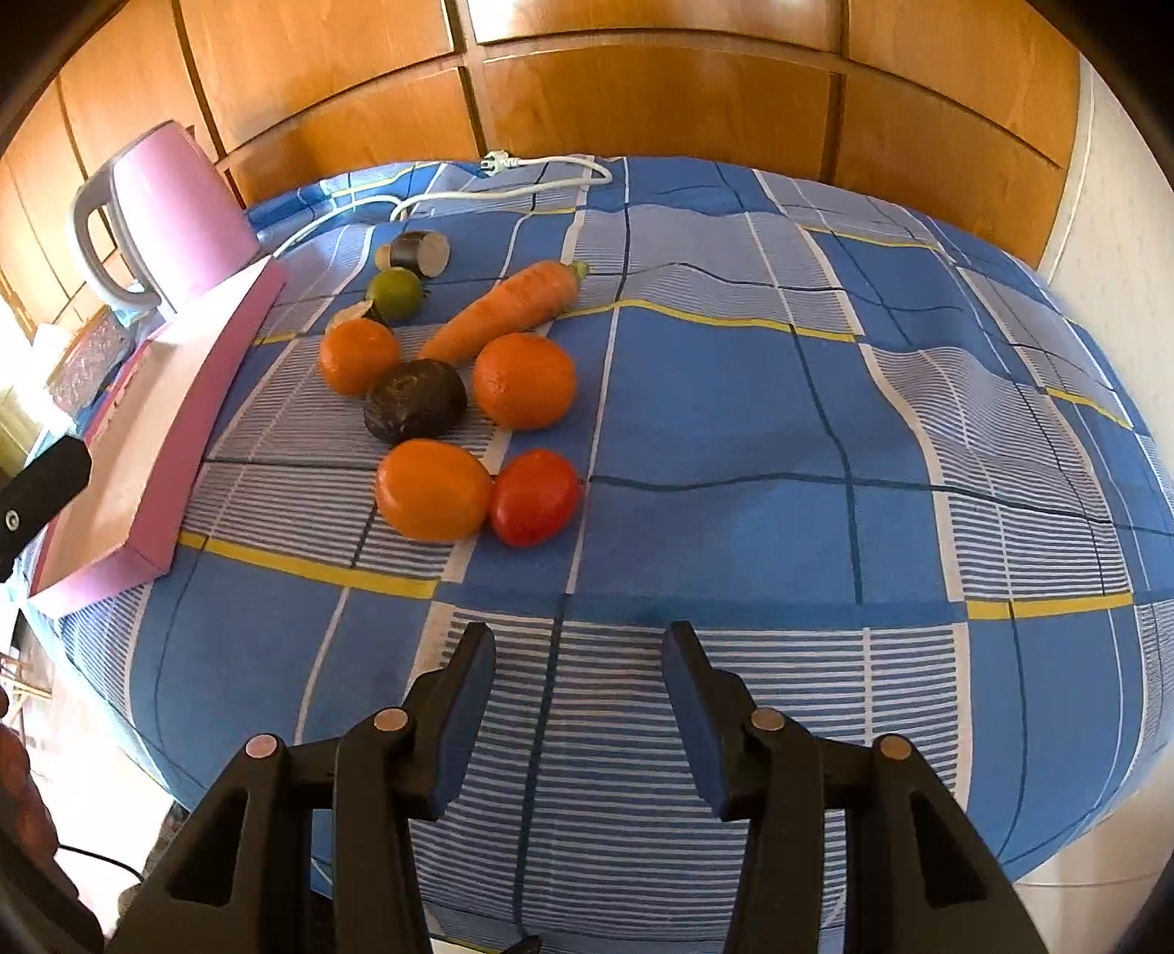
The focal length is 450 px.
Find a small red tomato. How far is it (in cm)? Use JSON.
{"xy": [540, 488], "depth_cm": 13.3}
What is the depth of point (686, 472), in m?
0.153
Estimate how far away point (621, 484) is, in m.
0.153
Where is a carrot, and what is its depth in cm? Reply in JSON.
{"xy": [544, 289], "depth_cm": 19.7}
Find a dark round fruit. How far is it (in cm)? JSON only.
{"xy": [422, 398], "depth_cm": 16.3}
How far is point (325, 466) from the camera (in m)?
0.173
